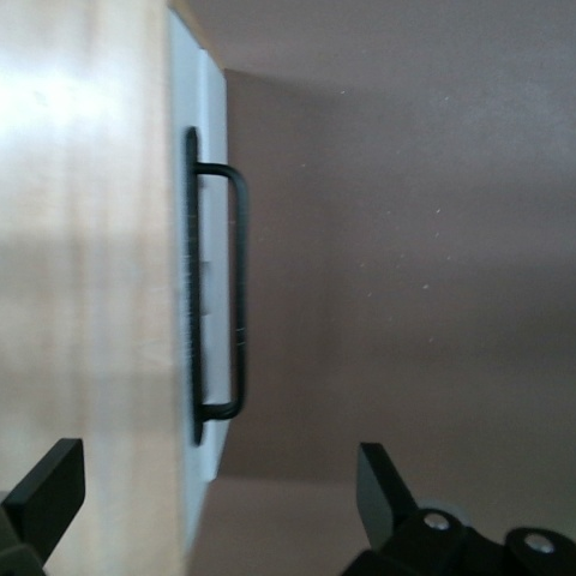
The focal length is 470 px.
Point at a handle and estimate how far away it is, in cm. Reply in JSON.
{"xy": [205, 413], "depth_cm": 29.7}
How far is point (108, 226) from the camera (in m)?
0.23
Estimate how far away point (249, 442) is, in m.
0.49
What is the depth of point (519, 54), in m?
0.39
